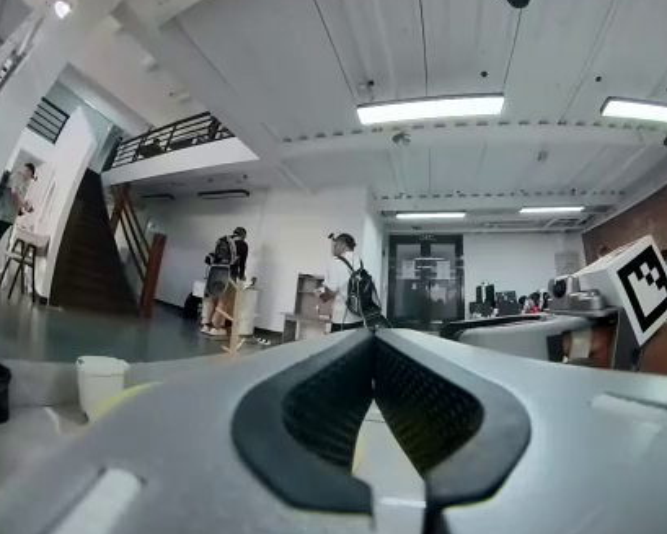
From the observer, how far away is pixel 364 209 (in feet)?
13.184

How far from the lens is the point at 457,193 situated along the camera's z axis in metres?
4.027

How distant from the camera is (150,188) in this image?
5.166 m

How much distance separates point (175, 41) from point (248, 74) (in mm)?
773

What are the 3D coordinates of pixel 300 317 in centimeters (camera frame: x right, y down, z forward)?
(-49.8, 77.4, 384.5)

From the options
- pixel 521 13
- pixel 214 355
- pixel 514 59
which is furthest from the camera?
pixel 214 355

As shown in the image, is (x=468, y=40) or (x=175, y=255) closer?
(x=468, y=40)

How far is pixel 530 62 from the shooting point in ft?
4.033

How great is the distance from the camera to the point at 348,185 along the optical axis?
4.163m

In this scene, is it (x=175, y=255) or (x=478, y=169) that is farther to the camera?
(x=175, y=255)

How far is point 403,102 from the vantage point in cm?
161.7

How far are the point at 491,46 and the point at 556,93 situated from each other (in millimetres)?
1001

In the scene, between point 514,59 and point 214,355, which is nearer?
point 514,59

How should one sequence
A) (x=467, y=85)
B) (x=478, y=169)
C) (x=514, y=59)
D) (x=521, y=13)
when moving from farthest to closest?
(x=478, y=169) > (x=467, y=85) > (x=514, y=59) > (x=521, y=13)

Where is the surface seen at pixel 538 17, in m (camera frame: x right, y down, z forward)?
(1.483, -1.775, 0.813)

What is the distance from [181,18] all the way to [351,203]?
3415 mm

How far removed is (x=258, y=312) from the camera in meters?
4.360

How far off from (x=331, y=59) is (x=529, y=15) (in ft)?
5.588

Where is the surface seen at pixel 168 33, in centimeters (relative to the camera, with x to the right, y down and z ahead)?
(-153.3, -185.5, 134.8)

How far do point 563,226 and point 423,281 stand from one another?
3833 mm

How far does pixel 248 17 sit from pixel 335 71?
903 millimetres

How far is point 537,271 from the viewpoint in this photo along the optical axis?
474.5cm

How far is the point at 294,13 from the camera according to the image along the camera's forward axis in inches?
50.31
